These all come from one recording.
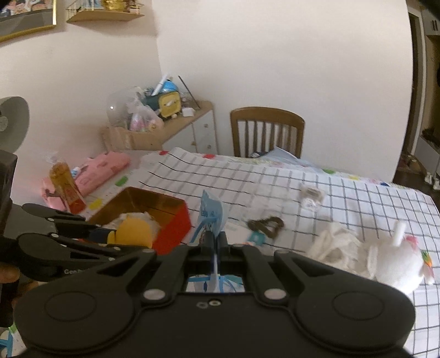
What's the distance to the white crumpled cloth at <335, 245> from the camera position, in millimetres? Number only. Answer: 301
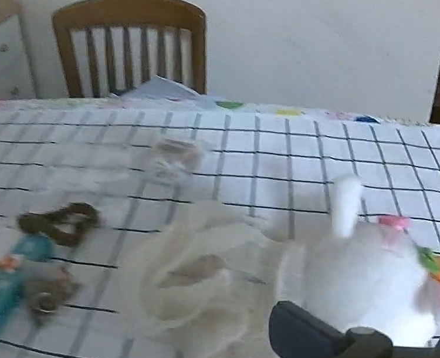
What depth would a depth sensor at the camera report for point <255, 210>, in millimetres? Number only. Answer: 416
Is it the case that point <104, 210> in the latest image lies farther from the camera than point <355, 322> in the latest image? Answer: yep
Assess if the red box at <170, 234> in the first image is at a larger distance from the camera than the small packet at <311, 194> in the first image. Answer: nope
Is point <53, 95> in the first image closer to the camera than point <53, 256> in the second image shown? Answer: nope
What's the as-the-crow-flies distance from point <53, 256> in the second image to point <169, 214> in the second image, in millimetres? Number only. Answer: 115
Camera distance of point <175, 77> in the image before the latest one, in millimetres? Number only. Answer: 1181
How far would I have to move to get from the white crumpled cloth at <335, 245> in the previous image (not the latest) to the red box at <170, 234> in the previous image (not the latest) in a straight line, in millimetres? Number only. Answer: 292
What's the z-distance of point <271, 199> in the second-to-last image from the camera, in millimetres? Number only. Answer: 465
